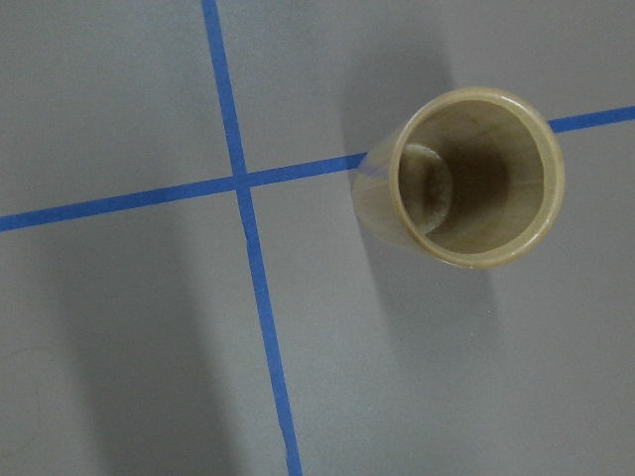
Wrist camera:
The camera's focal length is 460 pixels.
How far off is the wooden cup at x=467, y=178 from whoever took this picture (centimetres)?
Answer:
about 30.7 cm
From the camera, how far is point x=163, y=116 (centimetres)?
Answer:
about 31.6 cm
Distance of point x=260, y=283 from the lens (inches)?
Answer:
about 12.8 in
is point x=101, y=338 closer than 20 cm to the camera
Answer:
no
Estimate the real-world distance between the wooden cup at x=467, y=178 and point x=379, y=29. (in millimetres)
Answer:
about 123 mm
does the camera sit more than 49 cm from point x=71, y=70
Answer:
no
